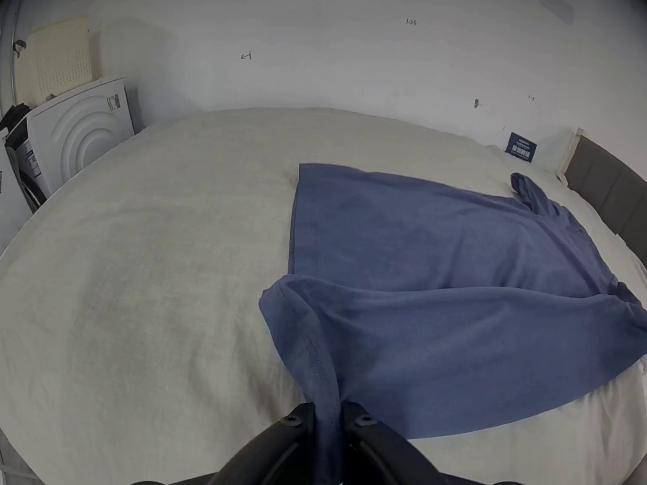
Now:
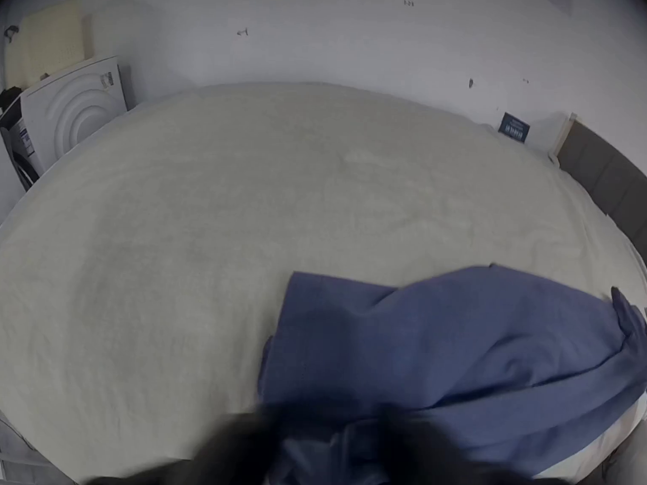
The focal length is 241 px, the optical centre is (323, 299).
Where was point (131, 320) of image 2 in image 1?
[120, 388]
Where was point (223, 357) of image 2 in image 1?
[204, 437]
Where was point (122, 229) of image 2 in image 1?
[112, 284]
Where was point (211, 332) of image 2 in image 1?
[192, 412]
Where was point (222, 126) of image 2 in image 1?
[217, 163]
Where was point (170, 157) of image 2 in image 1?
[163, 199]
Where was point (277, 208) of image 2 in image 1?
[261, 271]
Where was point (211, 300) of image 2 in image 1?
[192, 378]
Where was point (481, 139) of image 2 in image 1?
[487, 164]
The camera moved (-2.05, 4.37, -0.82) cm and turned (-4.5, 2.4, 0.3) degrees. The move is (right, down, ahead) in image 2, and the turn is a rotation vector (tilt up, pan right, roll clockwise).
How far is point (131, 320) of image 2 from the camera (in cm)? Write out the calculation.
In image 1: (120, 388)
Lens distortion: too large to triangulate
Estimated depth ≈ 14.2 cm
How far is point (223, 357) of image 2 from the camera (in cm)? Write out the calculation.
In image 1: (204, 437)
Lens distortion: too large to triangulate
Estimated depth ≈ 13.9 cm
